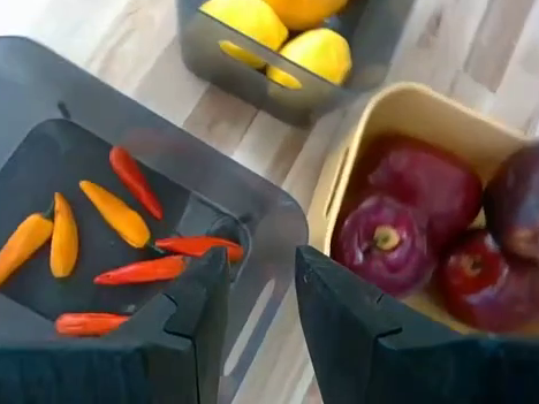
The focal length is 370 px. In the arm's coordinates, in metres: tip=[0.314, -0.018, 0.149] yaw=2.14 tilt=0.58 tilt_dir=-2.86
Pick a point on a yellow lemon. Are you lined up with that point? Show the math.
Yellow lemon: at (241, 10)
Going straight down, the gripper lands at: (205, 273)
Offset right in the picture ≈ 0.015 m
Offset up in the picture ≈ 0.170 m
Picture right, in the arm's axes = (cos(yaw), sin(yaw)) = (cos(2.14), sin(2.14)) = (-0.539, 0.842)
Picture up, in the arm's axes = (-sin(yaw), cos(yaw)) = (-0.842, -0.539)
Move = offset right * picture right + offset up * picture up = 0.015 * (-0.539, 0.842) + 0.170 * (-0.842, -0.539) = (-0.151, -0.079) m
New position = tip + move = (0.314, -0.018) + (-0.151, -0.079) = (0.163, -0.097) m
Distance to move = sqrt((-0.151)^2 + (-0.079)^2) = 0.170 m
Lined up (within 0.02 m)? 0.170 >= 0.02, so no
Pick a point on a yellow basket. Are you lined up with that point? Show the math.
Yellow basket: at (409, 111)
Going straight down, the gripper lands at: (205, 273)
Offset right in the picture ≈ 0.124 m
Offset up in the picture ≈ 0.103 m
Picture right, in the arm's axes = (cos(yaw), sin(yaw)) = (cos(2.14), sin(2.14)) = (-0.539, 0.842)
Picture up, in the arm's axes = (-sin(yaw), cos(yaw)) = (-0.842, -0.539)
Move = offset right * picture right + offset up * picture up = 0.124 * (-0.539, 0.842) + 0.103 * (-0.842, -0.539) = (-0.154, 0.049) m
New position = tip + move = (0.314, -0.018) + (-0.154, 0.049) = (0.160, 0.031) m
Distance to move = sqrt((-0.154)^2 + 0.049^2) = 0.162 m
Lined up (within 0.02 m)? 0.162 >= 0.02, so no
